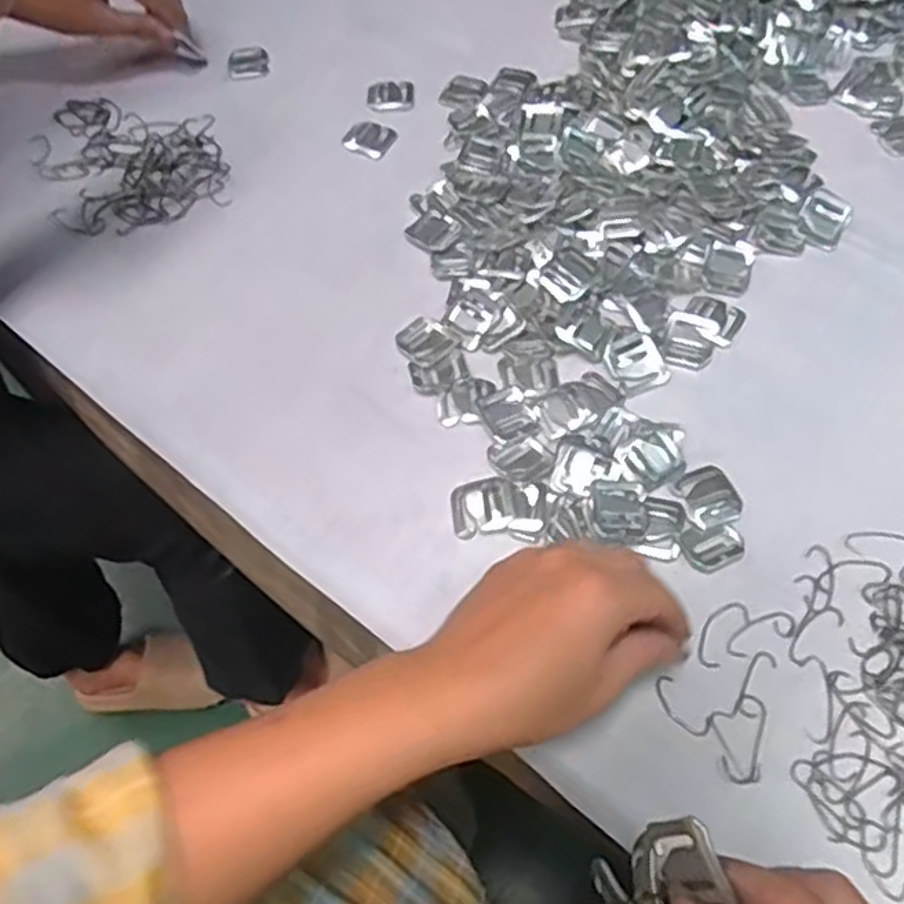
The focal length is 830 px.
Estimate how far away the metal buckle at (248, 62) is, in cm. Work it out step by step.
Opposite edges: (227, 62), (270, 62)
True size ≈ 3.4 cm
Size in the image = 270 - 227 = 43 px
Distance = focal length × true size / size in the image = 830 × 3.4 / 43 = 65.6 cm
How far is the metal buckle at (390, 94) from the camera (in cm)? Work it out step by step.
Opposite edges: (366, 96), (414, 96)
True size ≈ 3.6 cm
Size in the image = 414 - 366 = 48 px
Distance = focal length × true size / size in the image = 830 × 3.6 / 48 = 62.2 cm
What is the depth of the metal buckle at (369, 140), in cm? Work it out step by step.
Opposite edges: (347, 131), (391, 147)
True size ≈ 3.4 cm
Size in the image = √((391 - 347)² + (147 - 131)²) = 47 px
Distance = focal length × true size / size in the image = 830 × 3.4 / 47 = 60.0 cm
